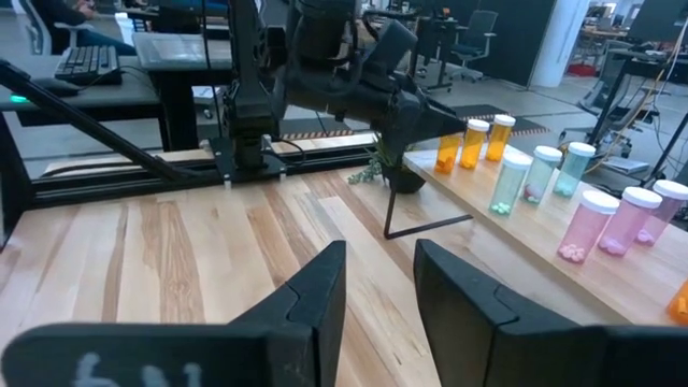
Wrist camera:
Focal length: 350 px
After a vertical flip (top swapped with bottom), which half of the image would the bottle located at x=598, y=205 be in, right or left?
right
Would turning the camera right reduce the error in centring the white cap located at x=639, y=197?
yes
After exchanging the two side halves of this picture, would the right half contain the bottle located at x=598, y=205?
no
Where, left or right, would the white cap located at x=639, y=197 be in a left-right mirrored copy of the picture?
left
